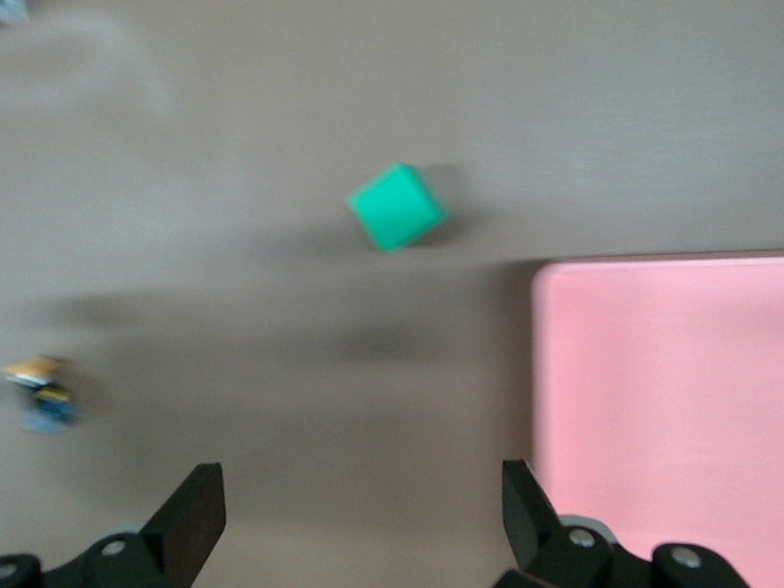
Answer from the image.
the pink tray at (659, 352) L/R of the gripper: right
